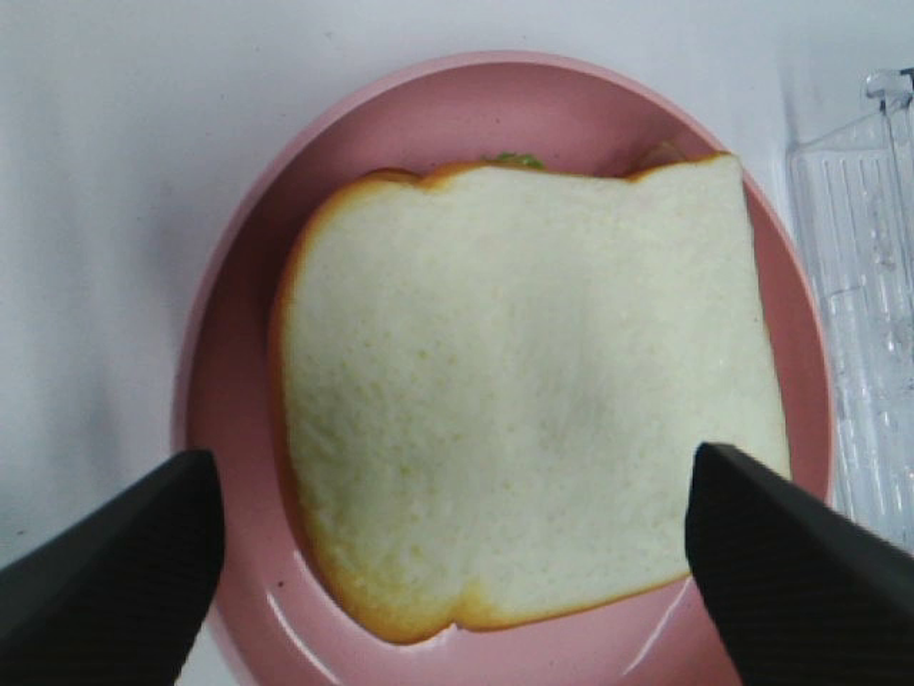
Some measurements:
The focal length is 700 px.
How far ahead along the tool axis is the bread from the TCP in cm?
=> I'd say 6.6 cm.
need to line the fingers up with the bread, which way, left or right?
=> Right, no doubt.
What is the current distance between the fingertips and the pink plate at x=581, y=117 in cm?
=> Around 13.9 cm, I'd say.
